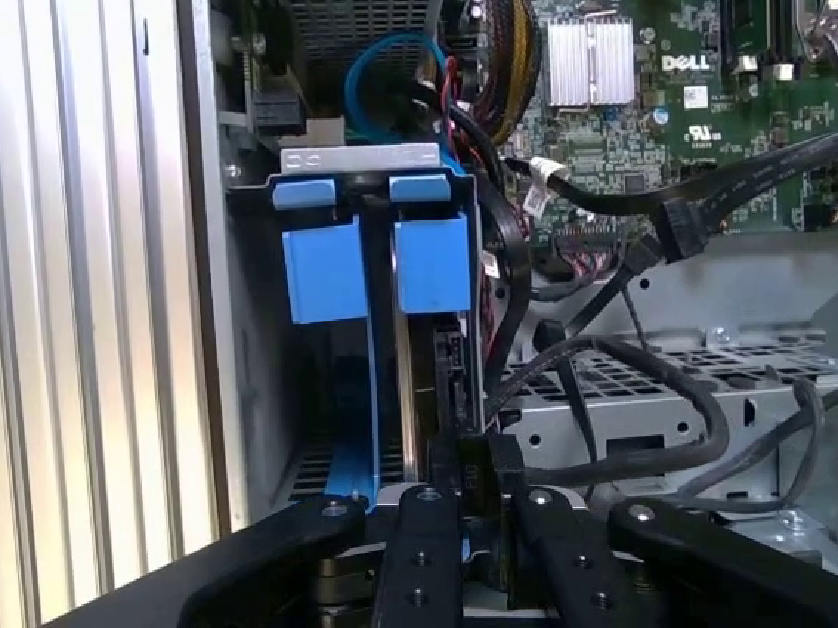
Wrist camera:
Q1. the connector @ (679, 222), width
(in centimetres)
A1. 1.0 centimetres.

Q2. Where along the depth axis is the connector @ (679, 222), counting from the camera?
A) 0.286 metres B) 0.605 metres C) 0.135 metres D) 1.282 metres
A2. C

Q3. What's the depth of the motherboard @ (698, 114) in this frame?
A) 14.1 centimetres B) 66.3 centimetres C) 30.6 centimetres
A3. C

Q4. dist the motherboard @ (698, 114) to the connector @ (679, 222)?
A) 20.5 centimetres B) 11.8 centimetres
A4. A

